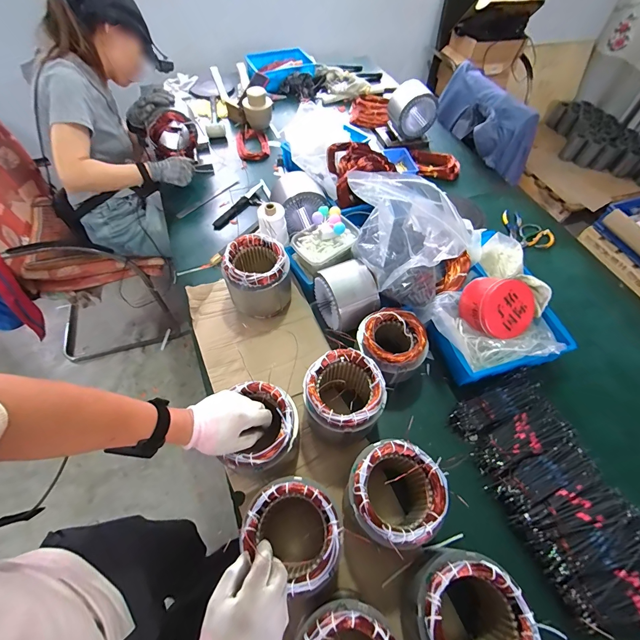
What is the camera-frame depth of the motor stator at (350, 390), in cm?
65.3
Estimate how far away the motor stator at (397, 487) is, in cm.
54.6
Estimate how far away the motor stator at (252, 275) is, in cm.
80.4
